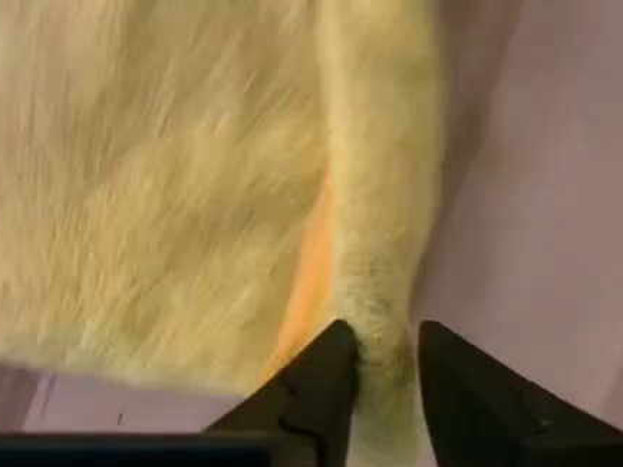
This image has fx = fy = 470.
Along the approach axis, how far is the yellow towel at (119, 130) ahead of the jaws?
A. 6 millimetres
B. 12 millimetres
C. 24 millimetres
C. 24 millimetres
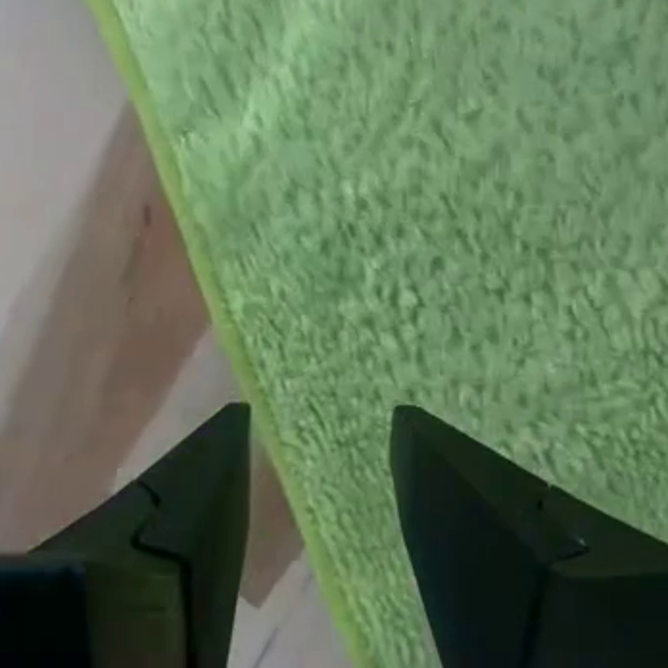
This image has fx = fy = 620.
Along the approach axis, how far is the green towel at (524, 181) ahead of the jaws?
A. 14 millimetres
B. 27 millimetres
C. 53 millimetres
B. 27 millimetres
